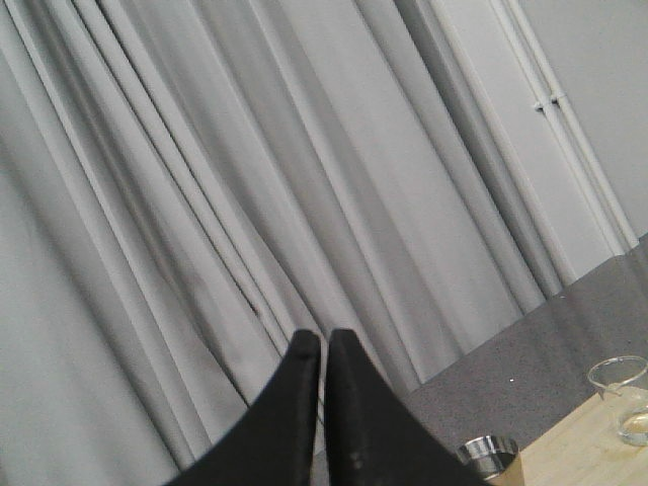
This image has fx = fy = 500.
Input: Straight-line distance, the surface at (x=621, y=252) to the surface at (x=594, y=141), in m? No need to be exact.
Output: around 0.23 meters
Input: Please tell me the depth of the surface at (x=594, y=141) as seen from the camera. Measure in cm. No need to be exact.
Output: around 102 centimeters
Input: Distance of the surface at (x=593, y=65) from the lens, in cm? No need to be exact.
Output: around 102 centimeters
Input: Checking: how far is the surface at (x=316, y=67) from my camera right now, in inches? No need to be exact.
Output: around 36 inches
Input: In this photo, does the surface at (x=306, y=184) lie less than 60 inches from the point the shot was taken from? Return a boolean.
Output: true
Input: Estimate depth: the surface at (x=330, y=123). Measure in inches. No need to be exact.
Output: around 34 inches
